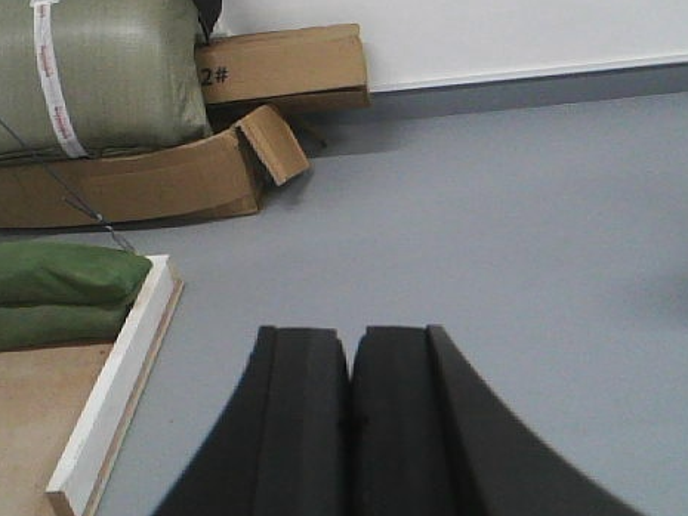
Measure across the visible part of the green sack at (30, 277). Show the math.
True size ≈ 13.8 cm
Endpoints: (29, 241), (31, 303)
Size in pixels = √((31 - 29)² + (303 - 241)²) = 62 px
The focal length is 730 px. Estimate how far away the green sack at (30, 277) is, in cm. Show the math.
Distance = focal length × true size / size in pixels = 730 × 13.8 / 62 = 162.5 cm
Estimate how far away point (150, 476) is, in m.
1.258
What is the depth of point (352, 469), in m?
0.096
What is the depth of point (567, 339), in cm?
143.3
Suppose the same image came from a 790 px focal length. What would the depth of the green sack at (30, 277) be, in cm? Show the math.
Distance = focal length × true size / size in pixels = 790 × 13.8 / 62 = 175.8 cm
